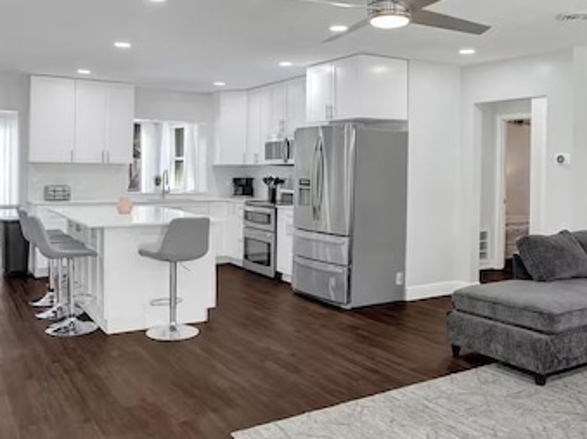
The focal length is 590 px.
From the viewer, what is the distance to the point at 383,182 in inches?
236

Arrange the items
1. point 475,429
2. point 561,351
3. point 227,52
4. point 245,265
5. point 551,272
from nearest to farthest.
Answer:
point 475,429, point 561,351, point 551,272, point 227,52, point 245,265

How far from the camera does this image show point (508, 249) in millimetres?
8693

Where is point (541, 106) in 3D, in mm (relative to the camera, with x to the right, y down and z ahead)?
(3205, -1482, 7595)

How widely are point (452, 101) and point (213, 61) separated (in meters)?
2.69

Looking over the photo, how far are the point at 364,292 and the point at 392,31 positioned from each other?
258 cm

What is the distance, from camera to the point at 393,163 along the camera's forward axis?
239 inches

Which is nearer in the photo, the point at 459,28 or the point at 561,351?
the point at 459,28

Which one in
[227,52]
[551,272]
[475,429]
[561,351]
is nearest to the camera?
[475,429]

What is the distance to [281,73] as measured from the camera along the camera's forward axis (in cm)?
701

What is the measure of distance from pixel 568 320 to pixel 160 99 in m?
6.43

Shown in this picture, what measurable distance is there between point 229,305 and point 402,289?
1.83 metres

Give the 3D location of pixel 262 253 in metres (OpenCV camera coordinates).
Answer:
(-0.41, 0.43, 7.74)

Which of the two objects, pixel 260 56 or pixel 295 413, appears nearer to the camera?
pixel 295 413

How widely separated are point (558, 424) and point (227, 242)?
19.1ft

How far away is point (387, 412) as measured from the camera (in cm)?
347

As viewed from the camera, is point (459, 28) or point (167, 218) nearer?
point (459, 28)

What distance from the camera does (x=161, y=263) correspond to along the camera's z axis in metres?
5.08

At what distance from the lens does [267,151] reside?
785 centimetres

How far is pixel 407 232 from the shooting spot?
6.30 m

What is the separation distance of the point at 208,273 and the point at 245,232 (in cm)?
293

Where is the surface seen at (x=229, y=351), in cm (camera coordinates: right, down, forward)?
(-49, 99, 450)

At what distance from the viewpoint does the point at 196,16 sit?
14.3 ft
